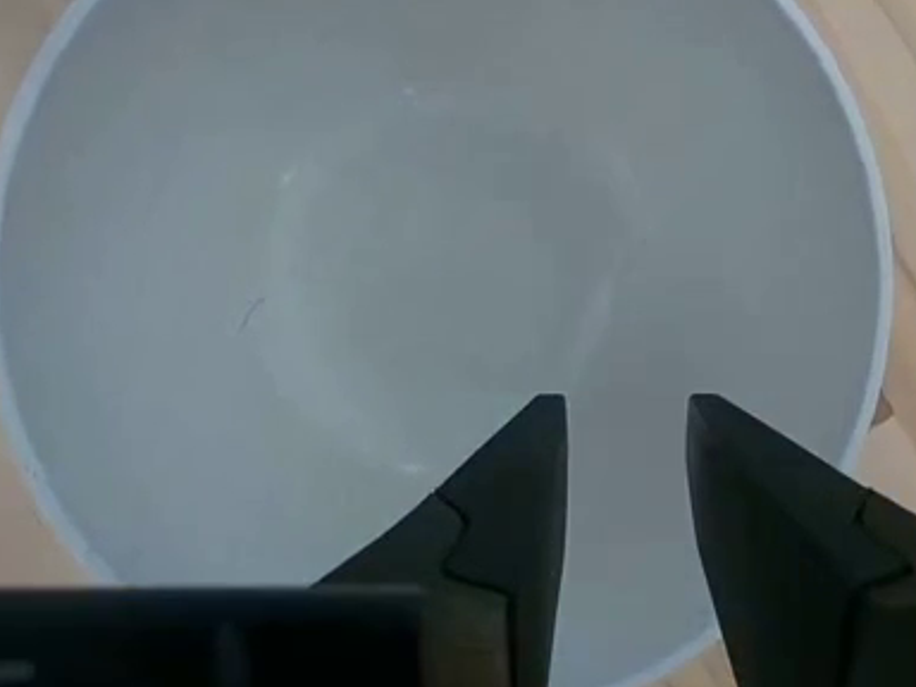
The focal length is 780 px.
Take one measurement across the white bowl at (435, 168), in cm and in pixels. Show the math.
Actual size ≈ 15.8 cm
Opposite edges: (7, 123), (880, 368)
Size in the image = sqrt((880 - 7)^2 + (368 - 123)^2) = 907 px
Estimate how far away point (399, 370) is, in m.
0.225
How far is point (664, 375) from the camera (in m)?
0.211
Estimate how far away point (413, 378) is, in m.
0.226
